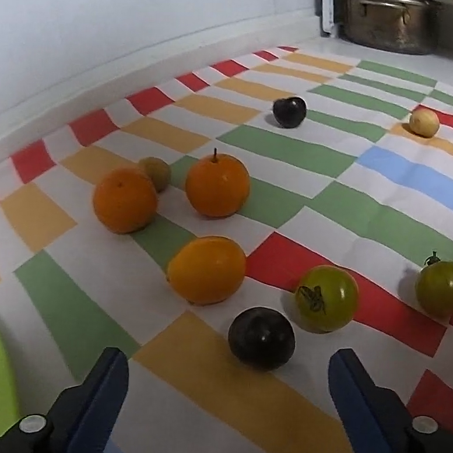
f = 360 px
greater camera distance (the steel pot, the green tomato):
steel pot
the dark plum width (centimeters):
2.8
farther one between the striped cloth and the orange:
striped cloth
